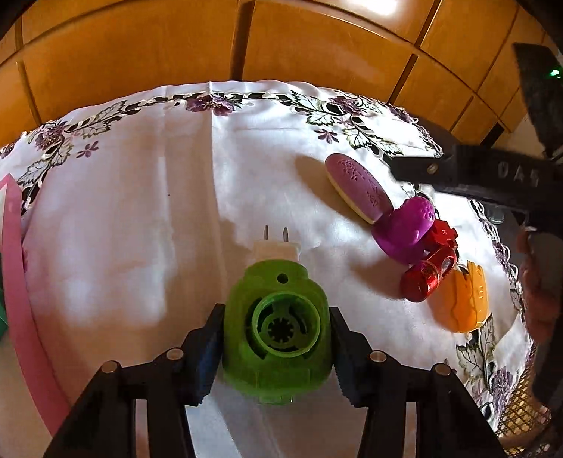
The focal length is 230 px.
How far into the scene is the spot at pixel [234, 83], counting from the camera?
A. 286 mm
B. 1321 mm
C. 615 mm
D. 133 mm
A. 286 mm
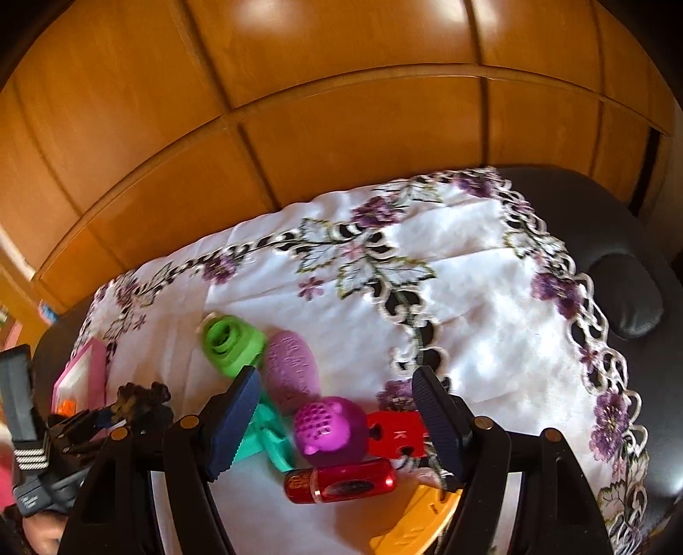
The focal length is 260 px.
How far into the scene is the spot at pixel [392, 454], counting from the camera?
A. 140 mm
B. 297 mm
A. 140 mm
